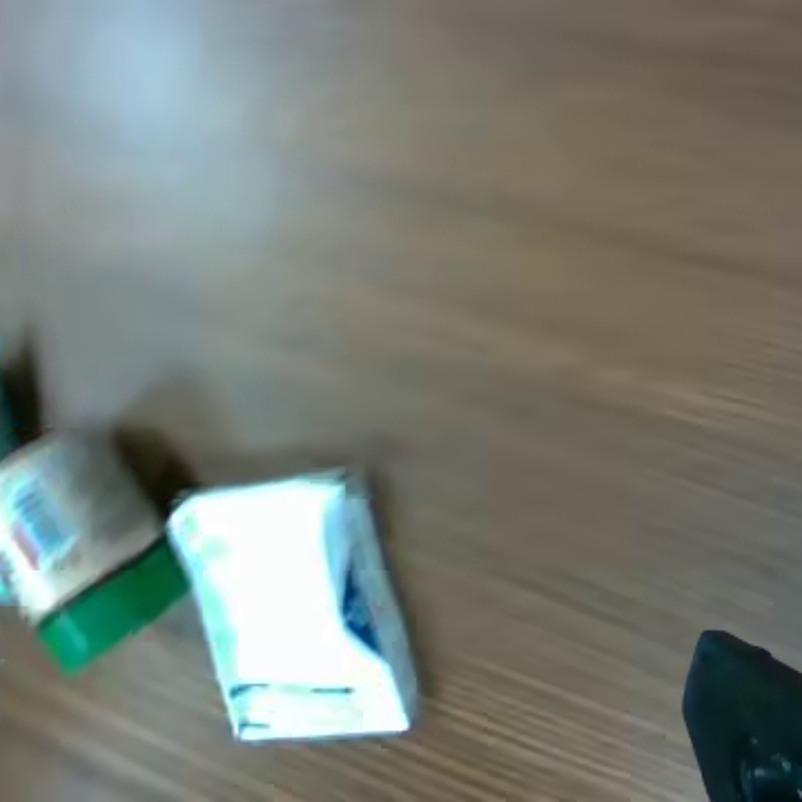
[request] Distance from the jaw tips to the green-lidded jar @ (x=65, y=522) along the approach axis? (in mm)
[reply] Depth-wise, along the approach, the green-lidded jar @ (x=65, y=522) lies in front of the fingers by 165 mm.
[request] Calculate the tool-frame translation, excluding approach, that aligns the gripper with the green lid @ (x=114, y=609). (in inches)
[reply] The alignment correction needed for the green lid @ (x=114, y=609) in the gripper's frame is 3 in to the left and 5 in down.
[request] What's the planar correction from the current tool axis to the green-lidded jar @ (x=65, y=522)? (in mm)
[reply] To center the green-lidded jar @ (x=65, y=522) on the tool axis, the gripper moves 108 mm to the left and 91 mm down.
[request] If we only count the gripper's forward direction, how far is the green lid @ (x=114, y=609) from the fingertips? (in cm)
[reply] Along the tool axis, the green lid @ (x=114, y=609) sits beyond the tool tip by 15 cm.
